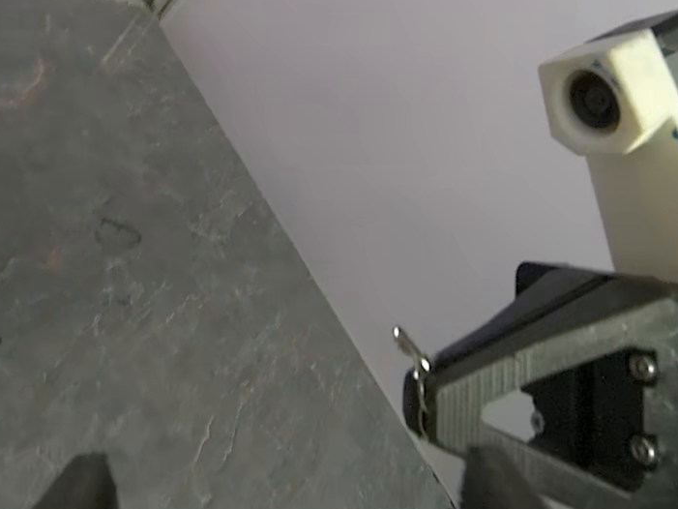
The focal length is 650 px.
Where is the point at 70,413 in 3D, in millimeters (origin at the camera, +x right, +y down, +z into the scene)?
(-183, 97, 451)

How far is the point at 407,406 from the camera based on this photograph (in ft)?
0.622

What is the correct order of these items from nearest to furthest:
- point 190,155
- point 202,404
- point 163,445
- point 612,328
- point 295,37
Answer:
point 612,328
point 163,445
point 202,404
point 190,155
point 295,37

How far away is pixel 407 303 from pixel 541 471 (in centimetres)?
56.7

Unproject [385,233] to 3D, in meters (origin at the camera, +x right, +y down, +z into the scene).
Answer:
(0.050, -0.027, 0.758)

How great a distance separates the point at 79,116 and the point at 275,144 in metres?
0.261

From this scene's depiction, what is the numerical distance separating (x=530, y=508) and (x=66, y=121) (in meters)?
0.585

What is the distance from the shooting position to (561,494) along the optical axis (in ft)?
0.645

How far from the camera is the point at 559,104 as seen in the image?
8.66 inches

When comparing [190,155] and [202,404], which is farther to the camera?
[190,155]

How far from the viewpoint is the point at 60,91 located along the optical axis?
0.596m

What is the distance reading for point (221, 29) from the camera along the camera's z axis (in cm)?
80.4

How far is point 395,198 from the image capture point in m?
0.745

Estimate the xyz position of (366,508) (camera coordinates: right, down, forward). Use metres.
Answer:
(0.019, 0.199, 0.623)

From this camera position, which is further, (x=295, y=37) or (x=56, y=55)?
(x=295, y=37)

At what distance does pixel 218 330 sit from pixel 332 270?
0.224 m

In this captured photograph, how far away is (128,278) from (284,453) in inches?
7.43

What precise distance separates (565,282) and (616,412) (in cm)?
3.9

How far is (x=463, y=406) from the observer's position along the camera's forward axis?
0.188 meters

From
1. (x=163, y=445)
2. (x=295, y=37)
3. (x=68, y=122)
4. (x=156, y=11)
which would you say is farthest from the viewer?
(x=156, y=11)

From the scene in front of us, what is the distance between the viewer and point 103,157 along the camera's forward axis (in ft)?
1.958

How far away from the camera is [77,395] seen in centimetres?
46.0

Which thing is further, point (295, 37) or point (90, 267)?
point (295, 37)
